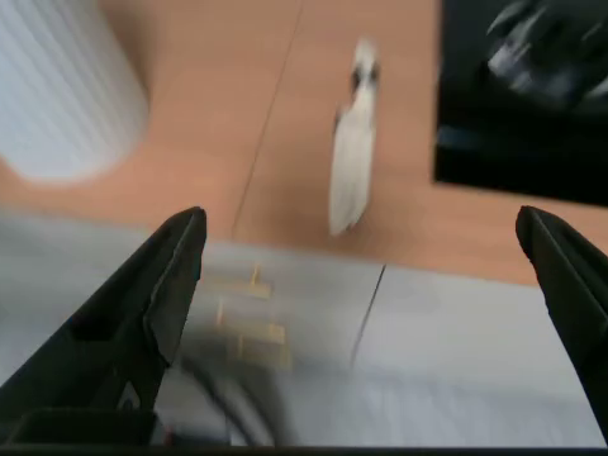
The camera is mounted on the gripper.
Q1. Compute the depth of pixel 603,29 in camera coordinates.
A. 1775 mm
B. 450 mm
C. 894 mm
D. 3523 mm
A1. B. 450 mm

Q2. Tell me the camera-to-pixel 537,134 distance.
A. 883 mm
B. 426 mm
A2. B. 426 mm

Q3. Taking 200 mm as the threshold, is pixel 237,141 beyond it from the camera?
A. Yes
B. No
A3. A. Yes

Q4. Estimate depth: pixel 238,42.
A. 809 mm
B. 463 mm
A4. B. 463 mm

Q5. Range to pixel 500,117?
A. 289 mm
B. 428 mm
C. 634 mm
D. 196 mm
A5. B. 428 mm

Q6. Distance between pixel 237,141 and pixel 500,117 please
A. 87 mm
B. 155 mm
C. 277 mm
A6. C. 277 mm

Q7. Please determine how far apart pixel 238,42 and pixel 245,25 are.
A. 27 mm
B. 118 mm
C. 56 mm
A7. A. 27 mm

